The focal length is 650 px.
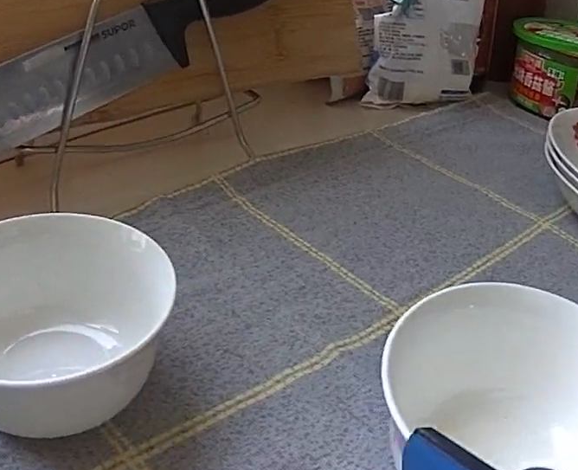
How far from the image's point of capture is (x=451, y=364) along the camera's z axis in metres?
0.250

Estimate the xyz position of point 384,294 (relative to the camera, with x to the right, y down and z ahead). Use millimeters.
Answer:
(50, 30, 333)

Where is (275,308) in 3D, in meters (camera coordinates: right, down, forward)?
(-0.006, 0.036, 0.316)

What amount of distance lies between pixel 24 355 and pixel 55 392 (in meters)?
0.080

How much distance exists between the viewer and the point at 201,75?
0.402 m

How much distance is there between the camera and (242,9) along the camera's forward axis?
0.399 meters

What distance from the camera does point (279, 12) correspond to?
43.1cm

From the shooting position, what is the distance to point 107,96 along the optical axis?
368mm

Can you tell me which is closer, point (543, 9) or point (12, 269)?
point (12, 269)

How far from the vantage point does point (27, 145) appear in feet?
1.151

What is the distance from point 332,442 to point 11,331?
0.151 meters

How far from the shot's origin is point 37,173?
0.420 metres

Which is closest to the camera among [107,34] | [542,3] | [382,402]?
[382,402]

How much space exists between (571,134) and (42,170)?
387mm

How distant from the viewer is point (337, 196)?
0.416 m

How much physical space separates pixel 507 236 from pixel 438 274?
0.228ft

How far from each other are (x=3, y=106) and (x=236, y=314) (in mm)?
174

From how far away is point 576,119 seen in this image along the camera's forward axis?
459 mm

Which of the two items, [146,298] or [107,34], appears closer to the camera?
[146,298]

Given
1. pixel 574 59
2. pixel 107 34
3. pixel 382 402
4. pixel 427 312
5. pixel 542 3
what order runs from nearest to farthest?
1. pixel 427 312
2. pixel 382 402
3. pixel 107 34
4. pixel 574 59
5. pixel 542 3

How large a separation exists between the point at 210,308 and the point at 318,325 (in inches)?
2.09

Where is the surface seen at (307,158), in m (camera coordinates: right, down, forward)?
(0.014, -0.054, 0.454)
